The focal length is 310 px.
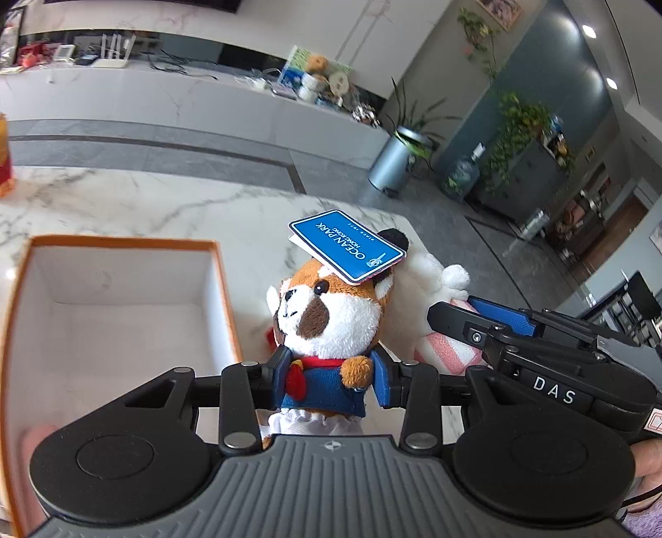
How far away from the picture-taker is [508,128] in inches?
86.54

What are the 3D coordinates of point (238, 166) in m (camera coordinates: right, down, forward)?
(-0.460, -0.544, 1.413)

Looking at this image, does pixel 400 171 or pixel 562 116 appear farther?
pixel 562 116

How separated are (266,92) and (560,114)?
288.1cm

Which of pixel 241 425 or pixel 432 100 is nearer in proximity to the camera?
pixel 241 425

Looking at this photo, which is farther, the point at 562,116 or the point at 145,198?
the point at 562,116

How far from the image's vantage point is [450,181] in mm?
2513

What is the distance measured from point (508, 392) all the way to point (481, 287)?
188.3 cm

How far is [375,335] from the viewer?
0.141m

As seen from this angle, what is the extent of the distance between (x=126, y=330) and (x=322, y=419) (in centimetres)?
29.9

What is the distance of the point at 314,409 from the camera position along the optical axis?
0.410 feet

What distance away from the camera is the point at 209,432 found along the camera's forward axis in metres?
0.280

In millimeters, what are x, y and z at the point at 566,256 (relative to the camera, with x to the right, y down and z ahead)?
(3736, -321, 3879)

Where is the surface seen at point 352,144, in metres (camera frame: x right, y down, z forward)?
(0.134, -0.855, 1.882)

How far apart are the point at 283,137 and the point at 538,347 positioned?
182.9 cm

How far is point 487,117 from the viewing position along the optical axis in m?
2.177

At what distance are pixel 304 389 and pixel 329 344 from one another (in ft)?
0.074

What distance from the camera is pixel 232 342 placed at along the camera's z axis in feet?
0.825

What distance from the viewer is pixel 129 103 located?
1177 mm

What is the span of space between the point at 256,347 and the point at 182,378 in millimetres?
309

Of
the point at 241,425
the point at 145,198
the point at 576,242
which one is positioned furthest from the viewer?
the point at 576,242

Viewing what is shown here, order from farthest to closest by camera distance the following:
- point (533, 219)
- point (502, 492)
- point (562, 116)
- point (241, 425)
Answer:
point (533, 219), point (562, 116), point (241, 425), point (502, 492)

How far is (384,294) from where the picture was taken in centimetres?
14.8
